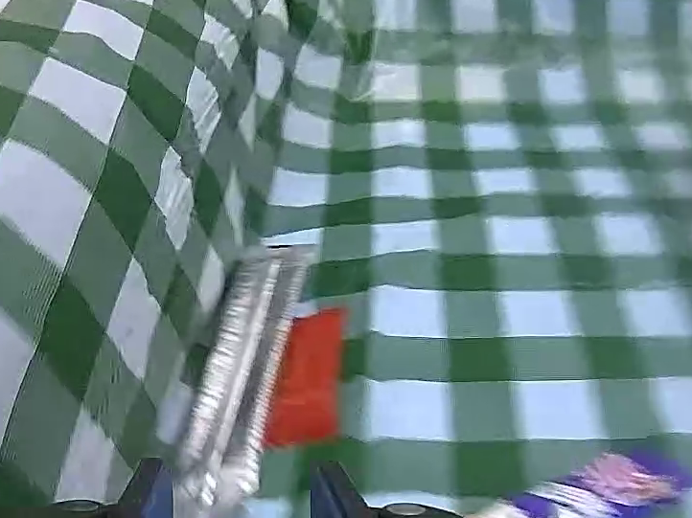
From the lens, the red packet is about 0.29 m away.
